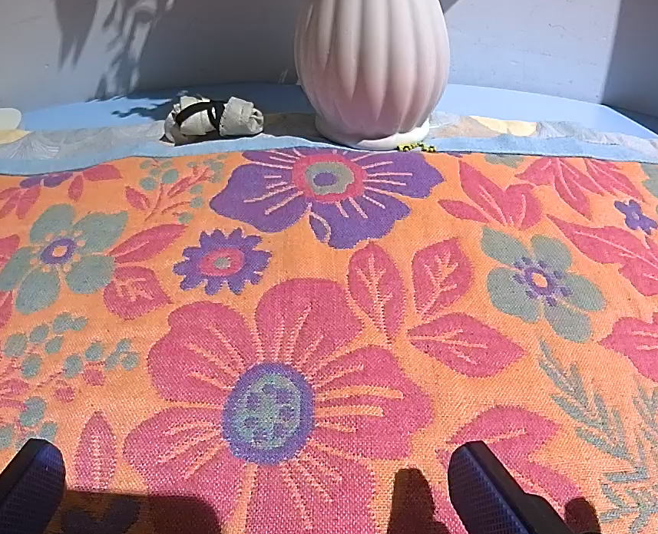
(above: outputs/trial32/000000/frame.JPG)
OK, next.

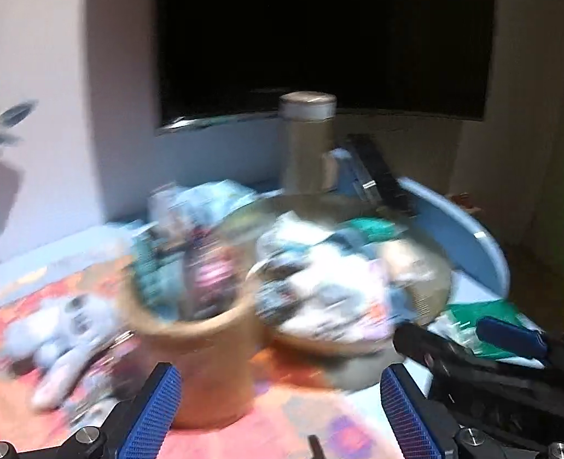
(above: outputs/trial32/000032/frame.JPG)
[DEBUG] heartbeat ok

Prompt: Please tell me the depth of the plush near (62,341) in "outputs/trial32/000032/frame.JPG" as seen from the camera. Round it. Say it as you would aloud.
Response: Ten inches.

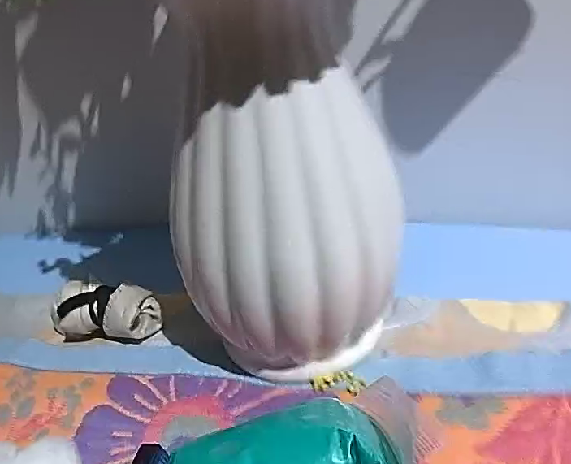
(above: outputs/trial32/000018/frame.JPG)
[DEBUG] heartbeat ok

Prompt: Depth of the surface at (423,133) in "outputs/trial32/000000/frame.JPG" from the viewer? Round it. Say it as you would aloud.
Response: Eleven inches.

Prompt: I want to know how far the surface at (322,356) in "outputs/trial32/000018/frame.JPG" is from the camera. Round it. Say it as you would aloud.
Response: Eight inches.

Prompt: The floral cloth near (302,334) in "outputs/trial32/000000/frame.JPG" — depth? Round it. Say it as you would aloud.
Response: Seven inches.

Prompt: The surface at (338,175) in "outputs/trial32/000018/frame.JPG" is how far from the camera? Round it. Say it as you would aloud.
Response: Six inches.

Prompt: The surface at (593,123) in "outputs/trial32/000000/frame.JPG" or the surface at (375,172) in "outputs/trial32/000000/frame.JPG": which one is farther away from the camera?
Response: The surface at (593,123) in "outputs/trial32/000000/frame.JPG".

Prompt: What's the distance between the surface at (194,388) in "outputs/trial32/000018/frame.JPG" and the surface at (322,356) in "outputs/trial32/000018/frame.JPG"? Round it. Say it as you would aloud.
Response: Two inches.

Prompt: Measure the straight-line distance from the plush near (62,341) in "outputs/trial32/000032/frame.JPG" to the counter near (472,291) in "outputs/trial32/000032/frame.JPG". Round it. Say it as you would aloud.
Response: Twenty inches.

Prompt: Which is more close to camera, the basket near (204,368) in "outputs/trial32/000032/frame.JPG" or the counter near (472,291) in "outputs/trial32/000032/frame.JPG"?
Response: The basket.

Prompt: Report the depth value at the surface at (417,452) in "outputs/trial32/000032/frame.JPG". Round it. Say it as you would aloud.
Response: Three inches.

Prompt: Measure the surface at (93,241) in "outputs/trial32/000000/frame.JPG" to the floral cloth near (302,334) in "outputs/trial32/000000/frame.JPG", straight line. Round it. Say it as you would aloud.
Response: Five inches.

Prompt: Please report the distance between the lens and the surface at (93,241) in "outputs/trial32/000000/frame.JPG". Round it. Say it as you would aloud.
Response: Eight inches.

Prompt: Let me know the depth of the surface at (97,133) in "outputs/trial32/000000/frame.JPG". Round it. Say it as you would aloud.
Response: Twelve inches.

